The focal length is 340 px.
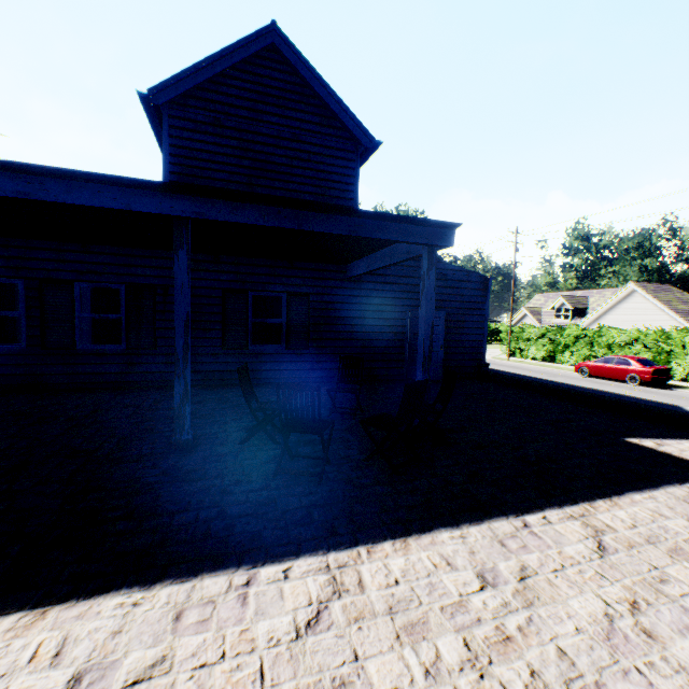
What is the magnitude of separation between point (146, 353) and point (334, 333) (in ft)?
16.5

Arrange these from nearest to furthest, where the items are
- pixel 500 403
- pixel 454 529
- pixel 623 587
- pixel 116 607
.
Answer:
1. pixel 116 607
2. pixel 623 587
3. pixel 454 529
4. pixel 500 403

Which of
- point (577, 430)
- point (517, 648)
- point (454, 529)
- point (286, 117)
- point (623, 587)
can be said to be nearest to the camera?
point (517, 648)

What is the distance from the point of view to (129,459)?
4.42 m

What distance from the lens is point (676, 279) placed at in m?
65.6

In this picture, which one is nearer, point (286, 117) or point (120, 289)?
point (120, 289)

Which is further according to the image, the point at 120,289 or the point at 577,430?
the point at 120,289

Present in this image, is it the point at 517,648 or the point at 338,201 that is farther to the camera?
the point at 338,201

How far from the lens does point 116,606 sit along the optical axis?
2.20m

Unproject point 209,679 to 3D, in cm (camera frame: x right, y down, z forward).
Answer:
(-69, 172, 177)

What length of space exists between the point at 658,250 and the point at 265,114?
92.1 m

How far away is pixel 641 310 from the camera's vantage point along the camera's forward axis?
32594mm

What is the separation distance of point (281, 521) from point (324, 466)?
983mm

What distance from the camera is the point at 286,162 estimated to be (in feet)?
31.4

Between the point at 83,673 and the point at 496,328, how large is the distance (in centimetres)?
6419

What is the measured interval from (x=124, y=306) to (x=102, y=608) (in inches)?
313

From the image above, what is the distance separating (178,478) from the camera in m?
3.94

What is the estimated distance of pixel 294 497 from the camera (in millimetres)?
3588

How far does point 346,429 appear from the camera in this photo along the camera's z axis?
19.4ft

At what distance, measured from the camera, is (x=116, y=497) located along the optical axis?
11.4 feet

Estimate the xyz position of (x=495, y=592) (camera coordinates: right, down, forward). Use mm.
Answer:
(1055, 1730, 2402)

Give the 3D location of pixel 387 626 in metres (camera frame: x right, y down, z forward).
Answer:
(0.26, 1.73, 2.11)

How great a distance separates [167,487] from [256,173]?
8.36 metres
